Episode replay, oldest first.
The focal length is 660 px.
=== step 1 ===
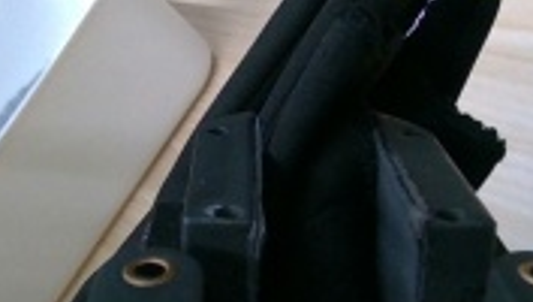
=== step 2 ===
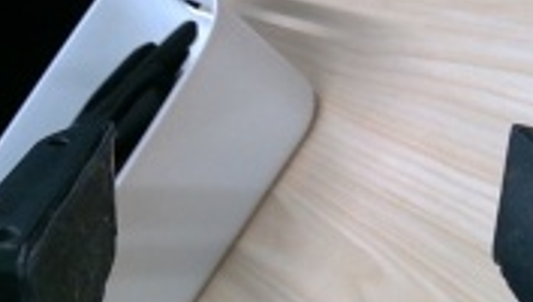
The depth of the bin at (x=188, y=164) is 34.4 cm.
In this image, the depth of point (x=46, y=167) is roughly 8.4 cm.
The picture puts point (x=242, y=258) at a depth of 38.2 cm.
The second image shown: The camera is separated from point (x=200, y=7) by 45.7 cm.
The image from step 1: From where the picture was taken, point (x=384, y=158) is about 8.9 cm away.
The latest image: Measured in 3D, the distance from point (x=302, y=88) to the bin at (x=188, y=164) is 8.6 cm.
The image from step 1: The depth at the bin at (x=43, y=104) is 33.7 cm.
